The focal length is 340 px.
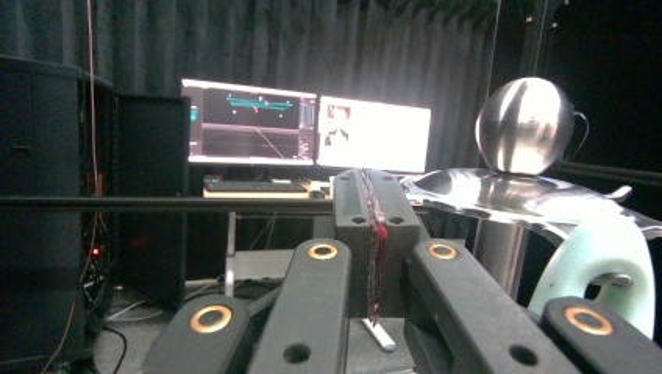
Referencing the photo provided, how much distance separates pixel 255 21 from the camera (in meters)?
1.859

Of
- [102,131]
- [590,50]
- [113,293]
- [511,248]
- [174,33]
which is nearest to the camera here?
[511,248]

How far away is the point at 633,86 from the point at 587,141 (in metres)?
0.219

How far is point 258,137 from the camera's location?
155.6 cm

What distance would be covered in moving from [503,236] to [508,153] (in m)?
0.032

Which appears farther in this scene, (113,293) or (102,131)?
(113,293)

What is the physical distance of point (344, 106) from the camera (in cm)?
168.3

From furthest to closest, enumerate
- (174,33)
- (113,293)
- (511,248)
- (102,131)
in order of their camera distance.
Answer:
(113,293), (174,33), (102,131), (511,248)

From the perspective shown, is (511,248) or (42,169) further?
(42,169)

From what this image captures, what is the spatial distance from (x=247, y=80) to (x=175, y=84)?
1.237 ft

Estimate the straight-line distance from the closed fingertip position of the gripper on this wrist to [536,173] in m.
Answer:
0.067

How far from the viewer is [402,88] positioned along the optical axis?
2238mm

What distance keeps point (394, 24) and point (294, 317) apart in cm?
237.3

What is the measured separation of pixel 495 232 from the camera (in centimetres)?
13.1

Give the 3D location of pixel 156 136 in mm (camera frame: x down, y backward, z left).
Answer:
(-228, -1497, 772)

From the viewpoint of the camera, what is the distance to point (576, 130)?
1.314 meters

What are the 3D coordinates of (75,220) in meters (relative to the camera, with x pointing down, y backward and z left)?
(0.116, -1.186, 0.901)

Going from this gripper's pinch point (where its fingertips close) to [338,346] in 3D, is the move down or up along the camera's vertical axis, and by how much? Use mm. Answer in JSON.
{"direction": "down", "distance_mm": 22}

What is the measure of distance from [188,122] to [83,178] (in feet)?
1.400

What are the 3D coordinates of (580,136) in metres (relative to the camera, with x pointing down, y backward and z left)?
(-0.199, -1.300, -0.962)

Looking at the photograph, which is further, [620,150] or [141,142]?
[141,142]

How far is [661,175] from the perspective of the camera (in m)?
1.019

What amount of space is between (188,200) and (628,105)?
59.22 inches

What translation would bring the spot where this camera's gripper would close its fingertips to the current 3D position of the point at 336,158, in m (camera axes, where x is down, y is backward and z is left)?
(-0.151, -1.608, -0.017)

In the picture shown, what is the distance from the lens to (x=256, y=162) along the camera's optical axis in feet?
5.169

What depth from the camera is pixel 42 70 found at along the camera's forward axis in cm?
107.5

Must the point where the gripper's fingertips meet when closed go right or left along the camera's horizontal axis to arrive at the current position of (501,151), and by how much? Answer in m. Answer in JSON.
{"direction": "right", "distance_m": 0.052}
